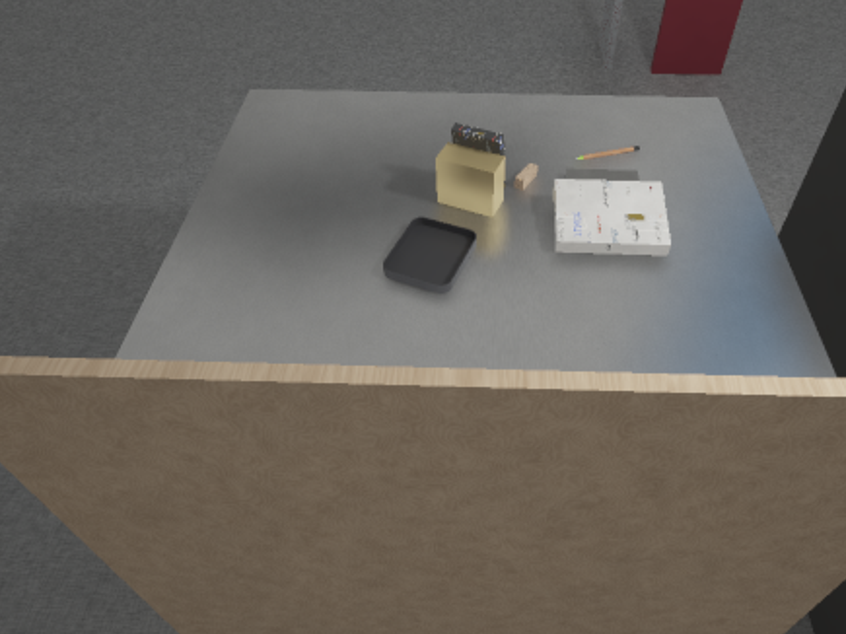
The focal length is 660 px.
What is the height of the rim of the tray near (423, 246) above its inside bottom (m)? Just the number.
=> 0.015
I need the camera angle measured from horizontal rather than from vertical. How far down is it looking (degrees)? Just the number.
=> 49
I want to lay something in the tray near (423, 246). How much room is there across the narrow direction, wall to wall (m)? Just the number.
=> 0.109
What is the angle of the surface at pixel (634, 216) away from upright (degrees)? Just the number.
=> 81
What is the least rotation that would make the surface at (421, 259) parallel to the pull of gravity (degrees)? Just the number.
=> 90
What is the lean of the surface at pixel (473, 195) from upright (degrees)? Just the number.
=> 0
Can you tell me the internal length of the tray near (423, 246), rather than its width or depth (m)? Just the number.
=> 0.130
